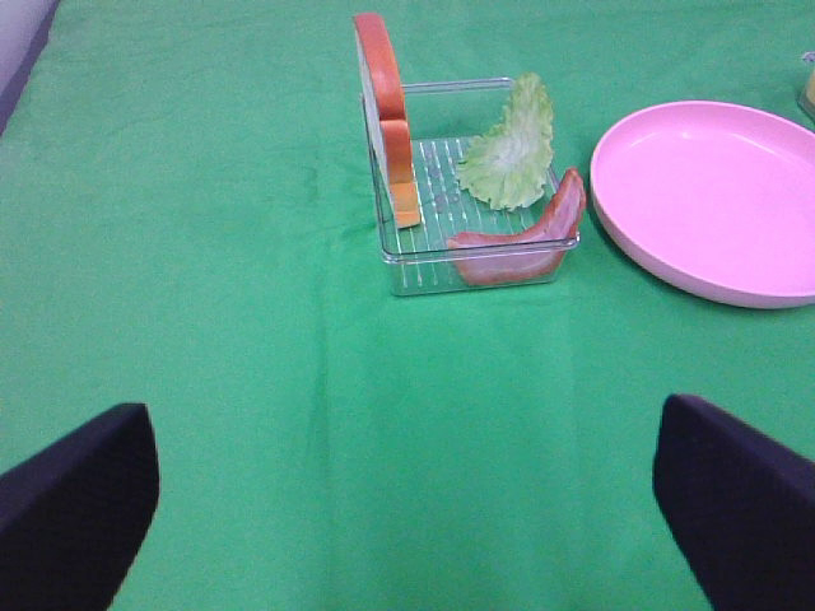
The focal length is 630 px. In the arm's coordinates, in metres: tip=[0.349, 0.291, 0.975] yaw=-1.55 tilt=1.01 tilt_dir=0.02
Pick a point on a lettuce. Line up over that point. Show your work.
Lettuce: at (504, 164)
Spot straight below the gripper: below the image
Gap right in the image: about 0.088 m
Gap up in the image: about 0.338 m
Image right, in the arm's axes = (cos(yaw), sin(yaw)) = (cos(-1.55), sin(-1.55)) = (0.021, -1.000)
Image up, in the arm's axes = (-sin(yaw), cos(yaw)) = (1.000, 0.021)
Move = gap right * image right + gap up * image up = 0.088 * (0.021, -1.000) + 0.338 * (1.000, 0.021) = (0.340, -0.081) m
Goal = tip + move = (0.349, 0.291) + (0.340, -0.081) = (0.689, 0.210) m
Length of the move = sqrt(0.340^2 + (-0.081)^2) = 0.350 m
Lined up to begin with (within 0.02 m)? 0.350 >= 0.02, so no
